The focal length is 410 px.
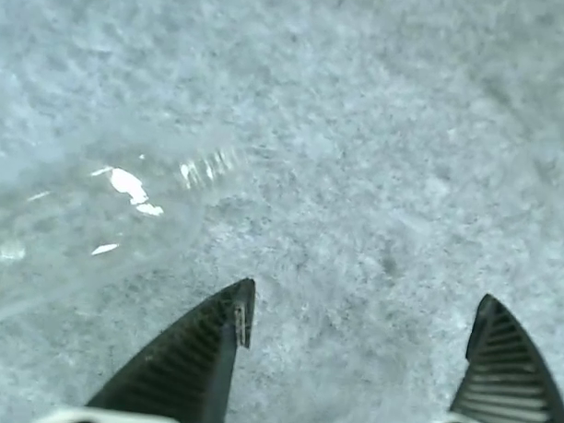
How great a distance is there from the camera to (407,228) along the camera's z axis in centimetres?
13.3

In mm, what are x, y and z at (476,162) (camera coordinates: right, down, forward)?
(60, -15, 127)

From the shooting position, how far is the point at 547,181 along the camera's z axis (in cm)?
12.8

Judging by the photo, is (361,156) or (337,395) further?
(337,395)

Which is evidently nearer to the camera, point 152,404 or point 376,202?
point 152,404

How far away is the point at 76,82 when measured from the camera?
0.412 ft

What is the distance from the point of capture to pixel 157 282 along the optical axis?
14.1 centimetres

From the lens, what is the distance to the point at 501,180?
0.128 m

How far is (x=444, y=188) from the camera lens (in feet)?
0.425

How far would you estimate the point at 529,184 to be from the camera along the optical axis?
12.8 centimetres

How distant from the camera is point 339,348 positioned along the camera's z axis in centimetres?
14.5

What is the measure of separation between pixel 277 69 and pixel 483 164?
69 mm

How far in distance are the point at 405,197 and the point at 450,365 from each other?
64 mm

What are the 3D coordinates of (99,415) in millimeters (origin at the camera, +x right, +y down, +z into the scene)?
(-31, 35, 73)

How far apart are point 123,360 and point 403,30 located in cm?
14.2

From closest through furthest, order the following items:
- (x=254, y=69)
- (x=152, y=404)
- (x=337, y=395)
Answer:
(x=152, y=404), (x=254, y=69), (x=337, y=395)

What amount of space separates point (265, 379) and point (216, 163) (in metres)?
0.079

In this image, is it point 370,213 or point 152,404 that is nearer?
point 152,404

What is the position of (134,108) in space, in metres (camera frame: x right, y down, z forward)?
(-0.044, -0.031, 0.127)

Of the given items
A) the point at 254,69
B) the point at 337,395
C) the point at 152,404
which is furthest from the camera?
the point at 337,395

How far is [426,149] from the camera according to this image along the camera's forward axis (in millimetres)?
127

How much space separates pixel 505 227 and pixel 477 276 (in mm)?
19
